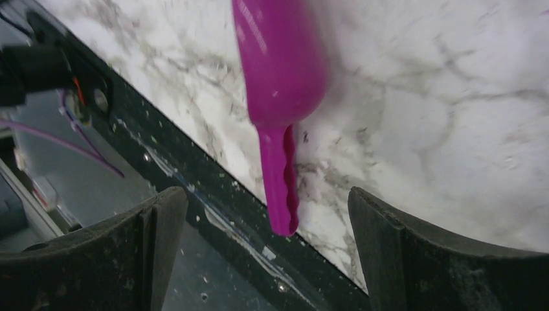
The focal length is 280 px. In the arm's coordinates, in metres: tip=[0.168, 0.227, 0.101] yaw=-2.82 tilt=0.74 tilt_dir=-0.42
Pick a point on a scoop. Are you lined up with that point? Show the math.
Scoop: at (283, 57)
Spot straight below the gripper: (334, 143)
Error right in the image: about -0.012 m
Error up in the image: about 0.065 m
Image right, in the arm's axes = (cos(yaw), sin(yaw)) = (cos(-2.82), sin(-2.82)) = (-0.949, -0.316)
Image up, in the arm's axes = (-sin(yaw), cos(yaw)) = (0.316, -0.949)
Move = error right * image right + error up * image up = -0.012 * (-0.949, -0.316) + 0.065 * (0.316, -0.949) = (0.032, -0.058) m
New position = tip + move = (0.168, 0.227) + (0.032, -0.058) = (0.200, 0.169) m
Distance to move = sqrt(0.032^2 + (-0.058)^2) = 0.066 m
Lined up (within 0.02 m)? 0.066 >= 0.02, so no
